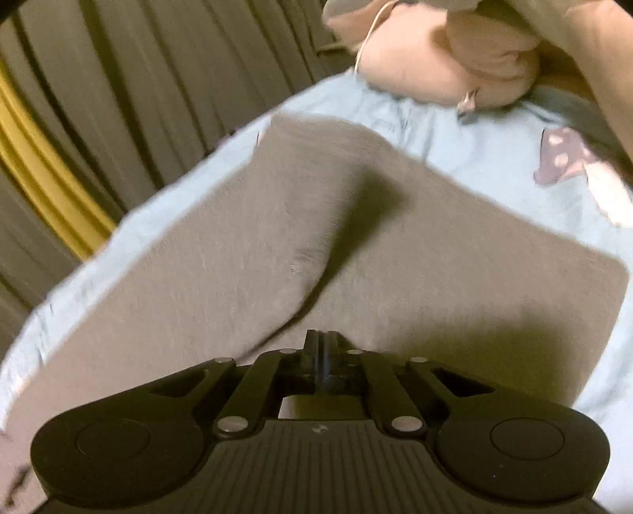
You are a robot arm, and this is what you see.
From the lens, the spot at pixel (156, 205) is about 13.0in away.
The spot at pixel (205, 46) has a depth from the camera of 29.6in.
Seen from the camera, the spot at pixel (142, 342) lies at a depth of 6.7in.
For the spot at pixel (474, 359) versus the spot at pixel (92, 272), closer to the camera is the spot at pixel (474, 359).
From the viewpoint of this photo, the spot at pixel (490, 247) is 5.1in away.
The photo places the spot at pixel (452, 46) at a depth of 7.3in.
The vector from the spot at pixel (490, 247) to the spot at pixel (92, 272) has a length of 15.8in.
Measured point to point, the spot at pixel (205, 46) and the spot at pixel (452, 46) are 38.7in apart.
